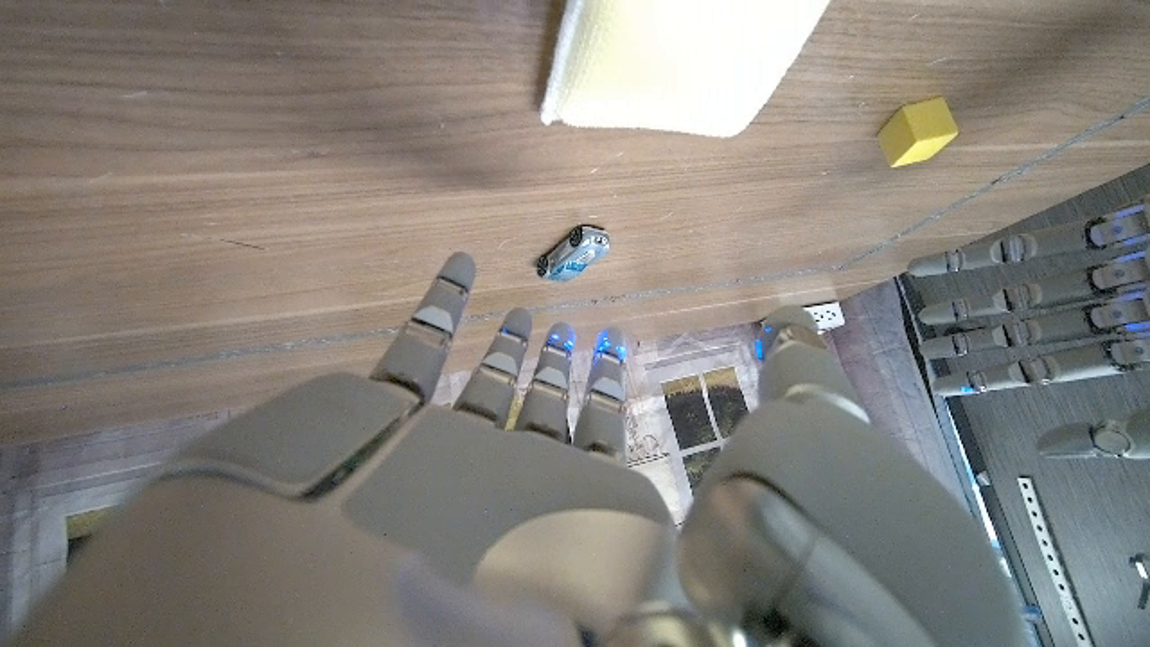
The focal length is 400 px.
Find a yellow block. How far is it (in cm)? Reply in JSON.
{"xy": [920, 128], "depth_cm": 24.7}
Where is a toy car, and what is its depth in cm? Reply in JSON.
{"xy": [584, 245], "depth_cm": 30.5}
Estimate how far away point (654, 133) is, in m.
0.23
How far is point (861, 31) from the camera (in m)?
0.19
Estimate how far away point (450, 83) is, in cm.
16.9
